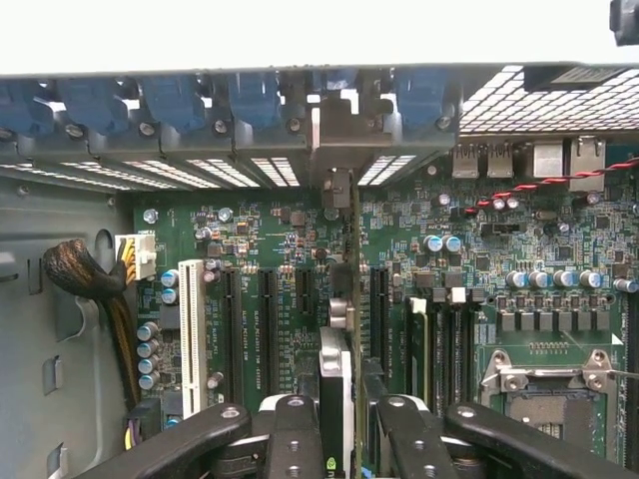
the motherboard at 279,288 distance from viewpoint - 218 mm.
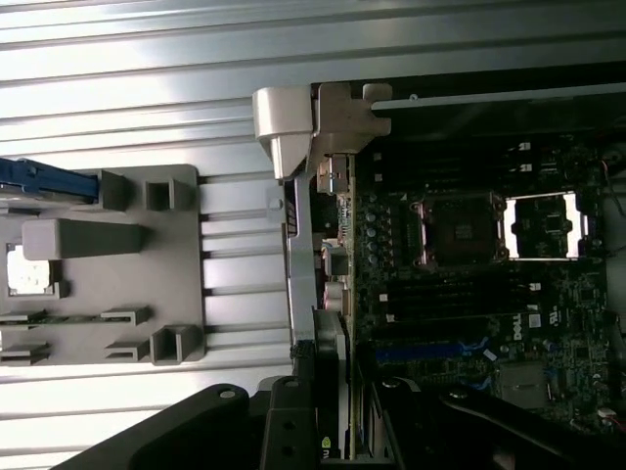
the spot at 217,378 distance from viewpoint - 409 mm.
